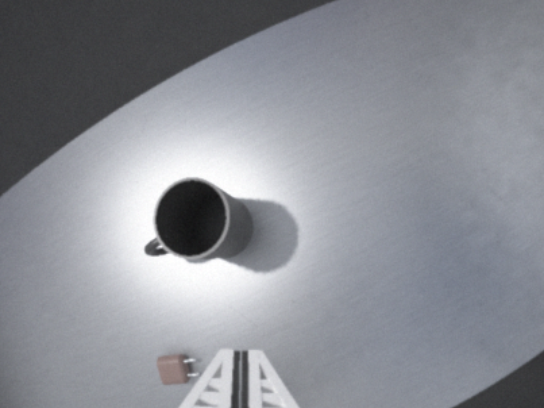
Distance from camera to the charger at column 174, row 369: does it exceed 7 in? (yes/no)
yes
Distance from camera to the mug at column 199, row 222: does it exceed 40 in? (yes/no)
no
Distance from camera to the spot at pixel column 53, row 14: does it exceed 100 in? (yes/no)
no
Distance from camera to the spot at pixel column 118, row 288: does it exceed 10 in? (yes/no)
yes
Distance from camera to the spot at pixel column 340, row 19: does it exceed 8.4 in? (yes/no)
yes
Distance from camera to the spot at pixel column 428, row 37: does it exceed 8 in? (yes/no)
yes
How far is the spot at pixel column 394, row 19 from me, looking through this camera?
around 16.9 in
